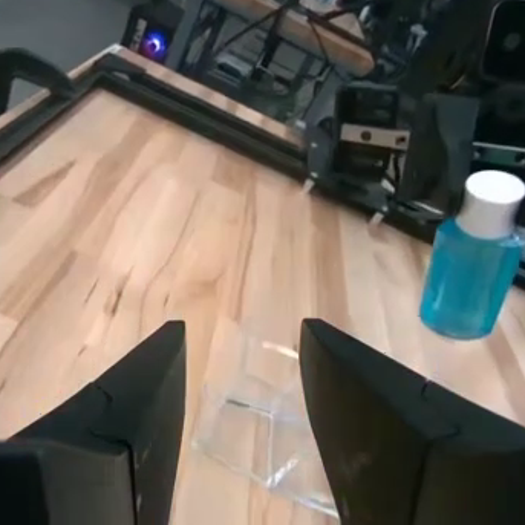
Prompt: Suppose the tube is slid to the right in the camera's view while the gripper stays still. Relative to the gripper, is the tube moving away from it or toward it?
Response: away from it

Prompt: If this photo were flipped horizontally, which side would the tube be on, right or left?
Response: left

